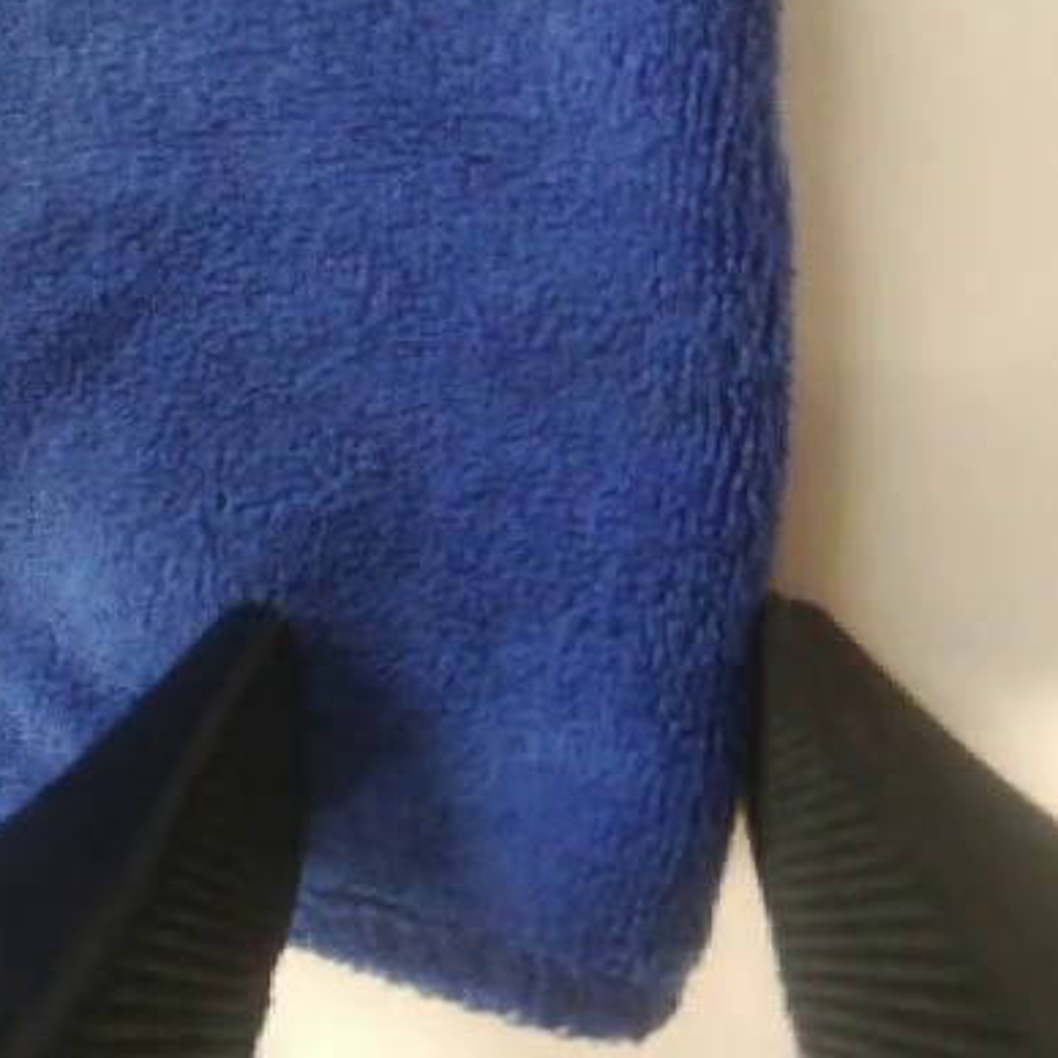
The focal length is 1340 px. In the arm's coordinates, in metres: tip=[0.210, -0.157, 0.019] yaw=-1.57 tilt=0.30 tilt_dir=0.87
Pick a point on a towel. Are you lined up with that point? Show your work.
Towel: pixel (184, 241)
Where the gripper would land: (520, 700)
Gap right in the image ≈ -0.033 m
Gap up in the image ≈ 0.040 m
Image right, in the arm's axes = (cos(yaw), sin(yaw)) = (cos(-1.57), sin(-1.57)) = (0.001, -1.000)
Image up, in the arm's axes = (-sin(yaw), cos(yaw)) = (1.000, 0.001)
Move = gap right × image right + gap up × image up = -0.033 × (0.001, -1.000) + 0.040 × (1.000, 0.001) = (0.040, 0.033) m
New position = tip + move = (0.210, -0.157) + (0.040, 0.033) = (0.250, -0.124) m
Length of the move = √(0.040² + 0.033²) = 0.052 m
Lined up (within 0.02 m)? 0.052 ≥ 0.02, so no
